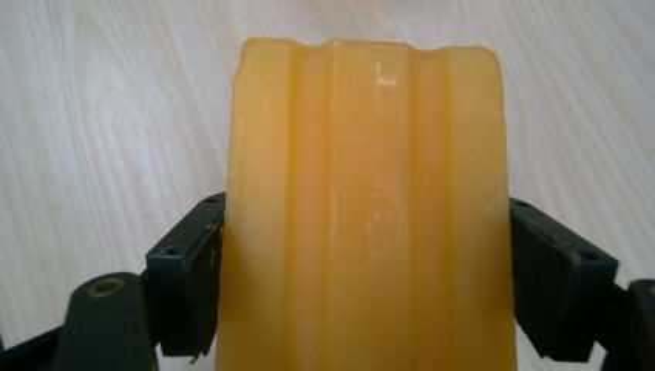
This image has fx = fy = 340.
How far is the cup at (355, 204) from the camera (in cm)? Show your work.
Physical size: about 6.7 cm
Edges: (226, 204), (509, 204)
Apparent size = 509 - 226 = 283 px
Distance = focal length * physical size / apparent size = 340 * 6.7 / 283 = 8.0 cm
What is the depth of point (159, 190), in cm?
15.6
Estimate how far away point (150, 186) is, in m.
0.156
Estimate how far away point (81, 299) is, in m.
0.059
